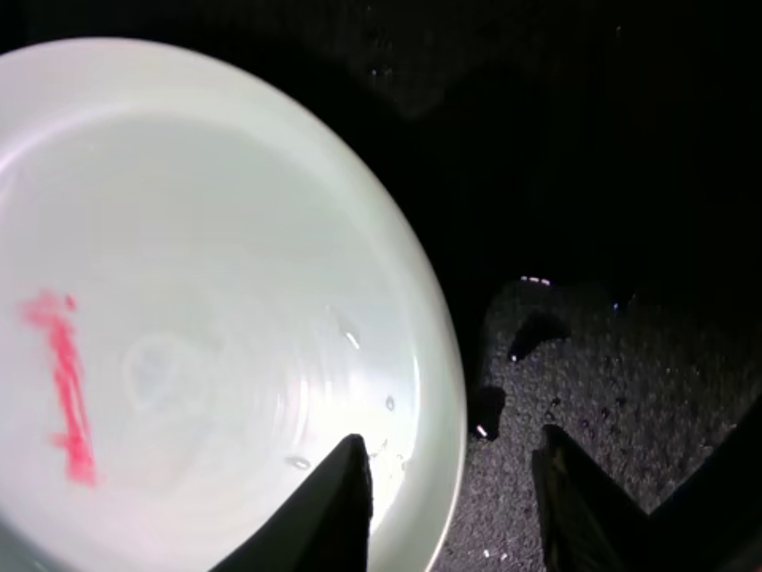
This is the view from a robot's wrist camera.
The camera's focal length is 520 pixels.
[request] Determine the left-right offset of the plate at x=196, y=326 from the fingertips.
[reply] Left by 7.0cm.
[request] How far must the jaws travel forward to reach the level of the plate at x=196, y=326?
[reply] 5.7cm.
